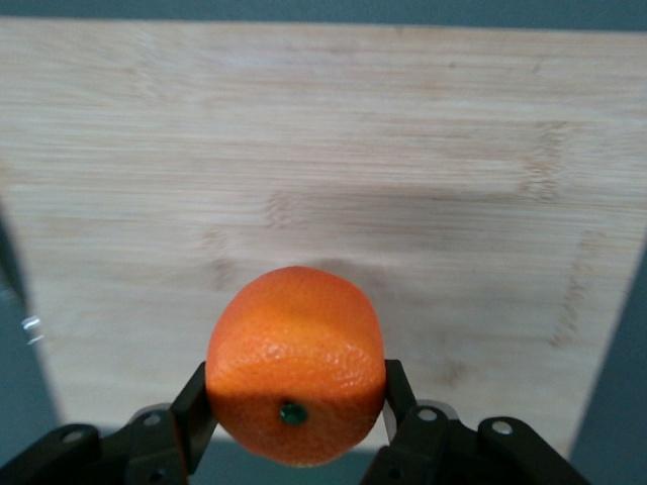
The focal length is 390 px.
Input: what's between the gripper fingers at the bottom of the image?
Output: It's an orange citrus fruit.
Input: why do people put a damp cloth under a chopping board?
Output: It keeps the board from sliding around while you cut.
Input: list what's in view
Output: orange fruit, wooden board, black gripper fingers, blue-grey surface
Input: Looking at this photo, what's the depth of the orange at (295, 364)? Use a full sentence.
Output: The distance between the lens and the orange at (295, 364) is 11.9 cm.
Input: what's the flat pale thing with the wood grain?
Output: It's a light wooden board.
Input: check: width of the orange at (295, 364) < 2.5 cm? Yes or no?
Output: No
